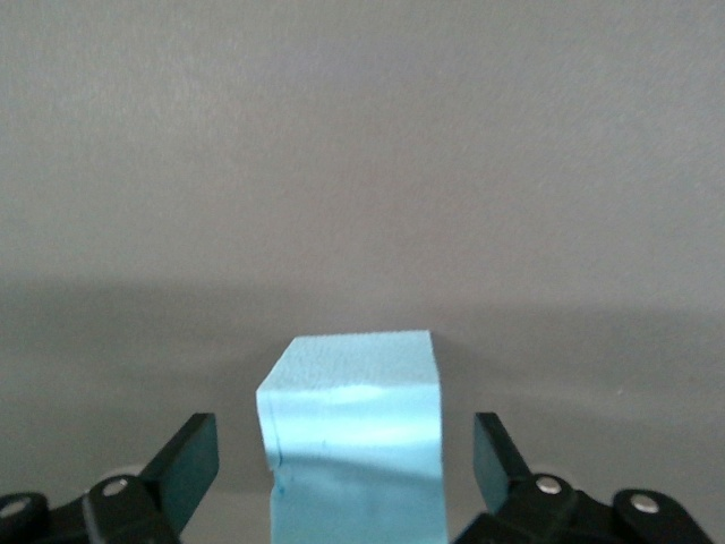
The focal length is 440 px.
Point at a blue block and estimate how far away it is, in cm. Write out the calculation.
Position in the image: (348, 402)
Edge pixels: (264, 445), (441, 436)
Size in the image = sqrt((441 - 264)^2 + (445 - 436)^2) = 177 px
Real size ≈ 5.4 cm
Distance = focal length * real size / size in the image = 440 * 5.4 / 177 = 13.4 cm
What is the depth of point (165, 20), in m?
0.173
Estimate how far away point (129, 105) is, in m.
0.179
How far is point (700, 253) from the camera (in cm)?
18.0
